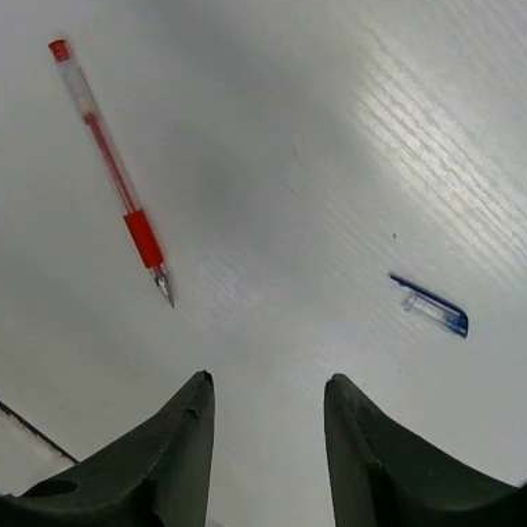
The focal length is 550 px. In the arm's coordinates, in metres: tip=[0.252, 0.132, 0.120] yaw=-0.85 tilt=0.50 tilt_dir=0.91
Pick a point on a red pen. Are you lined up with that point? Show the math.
Red pen: at (135, 217)
Where the gripper would land: (299, 252)
Gap right in the image ≈ -0.083 m
Gap up in the image ≈ 0.017 m
Image right, in the arm's axes = (cos(yaw), sin(yaw)) = (cos(-0.85), sin(-0.85)) = (0.660, -0.751)
Image up, in the arm's axes = (-sin(yaw), cos(yaw)) = (0.751, 0.660)
Move = gap right * image right + gap up * image up = -0.083 * (0.660, -0.751) + 0.017 * (0.751, 0.660) = (-0.042, 0.074) m
Goal = tip + move = (0.252, 0.132) + (-0.042, 0.074) = (0.210, 0.206) m
Length of the move = sqrt((-0.042)^2 + 0.074^2) = 0.085 m
Lined up (within 0.02 m)? 0.085 >= 0.02, so no
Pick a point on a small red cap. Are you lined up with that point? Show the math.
Small red cap: at (58, 47)
Where the gripper would land: (299, 252)
Gap right in the image ≈ -0.112 m
Gap up in the image ≈ 0.097 m
Image right, in the arm's axes = (cos(yaw), sin(yaw)) = (cos(-0.85), sin(-0.85)) = (0.660, -0.751)
Image up, in the arm's axes = (-sin(yaw), cos(yaw)) = (0.751, 0.660)
Move = gap right * image right + gap up * image up = -0.112 * (0.660, -0.751) + 0.097 * (0.751, 0.660) = (-0.001, 0.148) m
Goal = tip + move = (0.252, 0.132) + (-0.001, 0.148) = (0.251, 0.280) m
Length of the move = sqrt((-0.001)^2 + 0.148^2) = 0.148 m
Lined up (within 0.02 m)? 0.148 >= 0.02, so no
